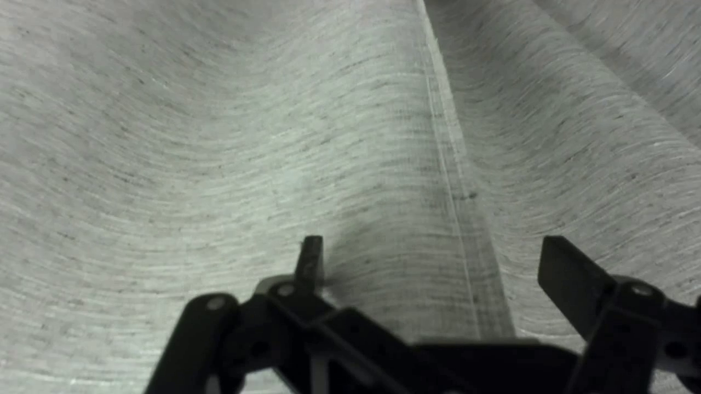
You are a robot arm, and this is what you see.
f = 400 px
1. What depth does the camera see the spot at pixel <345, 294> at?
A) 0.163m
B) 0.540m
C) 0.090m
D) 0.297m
A) 0.163m
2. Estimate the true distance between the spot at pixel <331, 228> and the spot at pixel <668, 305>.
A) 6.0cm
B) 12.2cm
B) 12.2cm
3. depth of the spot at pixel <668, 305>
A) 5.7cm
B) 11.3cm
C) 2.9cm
B) 11.3cm
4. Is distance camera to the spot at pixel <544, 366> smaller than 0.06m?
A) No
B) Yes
A) No
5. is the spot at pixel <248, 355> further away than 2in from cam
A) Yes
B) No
A) Yes
